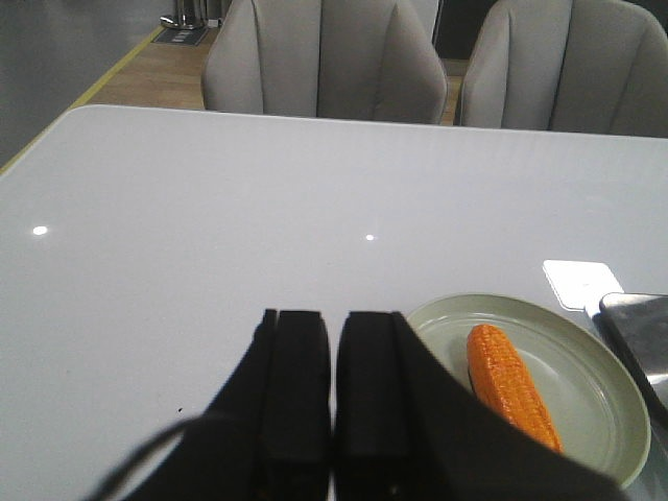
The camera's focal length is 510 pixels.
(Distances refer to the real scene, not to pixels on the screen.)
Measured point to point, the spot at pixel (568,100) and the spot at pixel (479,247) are 70.7 centimeters apart.
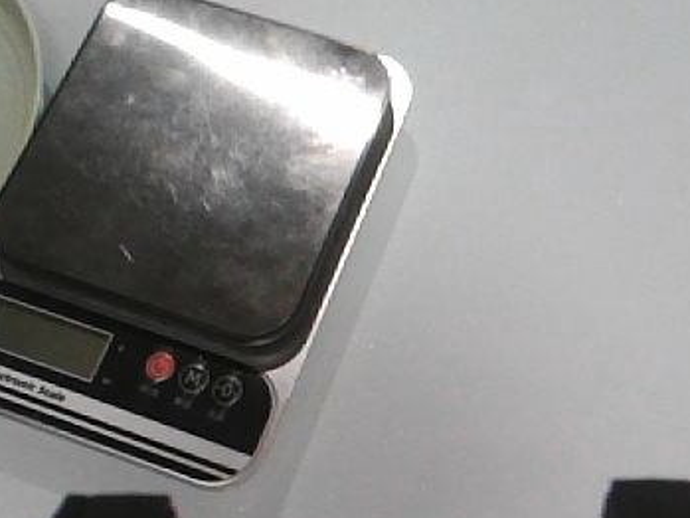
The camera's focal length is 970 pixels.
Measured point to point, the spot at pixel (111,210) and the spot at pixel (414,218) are 12.9 centimeters apart.
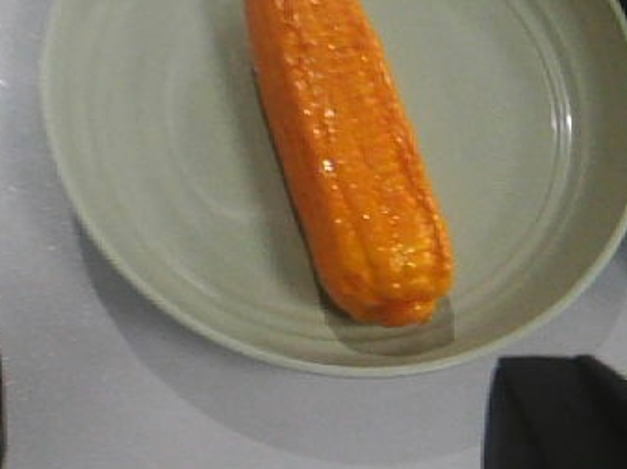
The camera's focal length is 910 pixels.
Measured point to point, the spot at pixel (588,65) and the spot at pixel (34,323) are 20.5 centimeters apart.
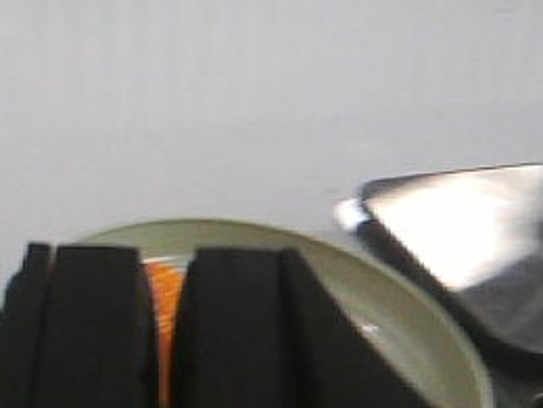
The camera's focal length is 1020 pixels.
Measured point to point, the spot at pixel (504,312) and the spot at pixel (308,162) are 20.5 centimeters apart.
